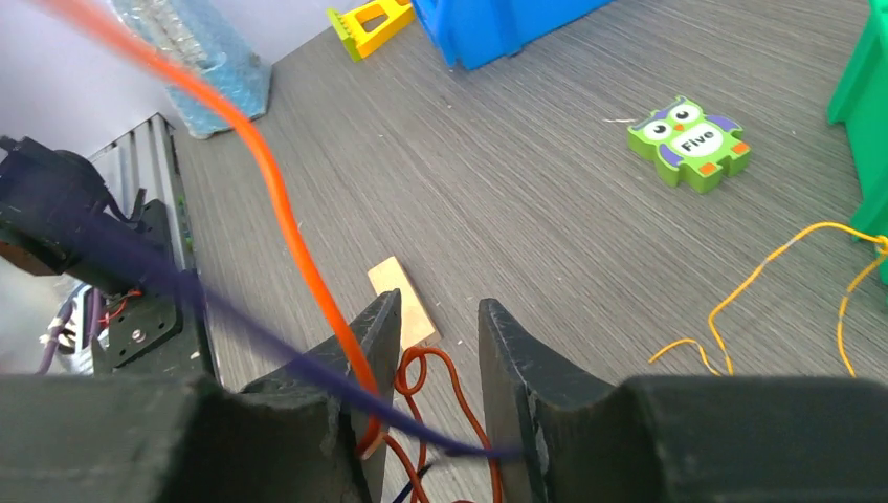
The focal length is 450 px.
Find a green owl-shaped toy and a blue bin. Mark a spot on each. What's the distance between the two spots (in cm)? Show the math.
Green owl-shaped toy: pixel (683, 138), depth ≈ 30.5 cm
Blue bin: pixel (479, 30), depth ≈ 41.9 cm
Gap across the image ≈ 18.3 cm
Depth gap = 41.9 − 30.5 = 11.4 cm
Total distance = √(gap across the image² + depth gap²) = √(18.3² + 11.4²) = 21.6 cm
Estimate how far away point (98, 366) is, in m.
0.391
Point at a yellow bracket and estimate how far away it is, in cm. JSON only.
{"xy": [361, 41], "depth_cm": 53.1}
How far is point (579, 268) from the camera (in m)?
0.301
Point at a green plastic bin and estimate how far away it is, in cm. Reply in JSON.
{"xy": [859, 105], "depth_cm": 26.6}
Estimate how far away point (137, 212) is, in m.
0.481
